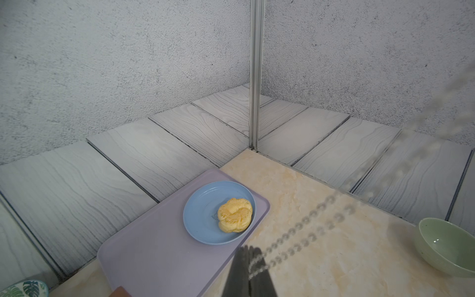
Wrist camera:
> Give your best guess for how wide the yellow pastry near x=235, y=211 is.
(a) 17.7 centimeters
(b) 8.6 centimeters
b
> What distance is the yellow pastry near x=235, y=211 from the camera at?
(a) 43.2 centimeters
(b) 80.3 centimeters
a
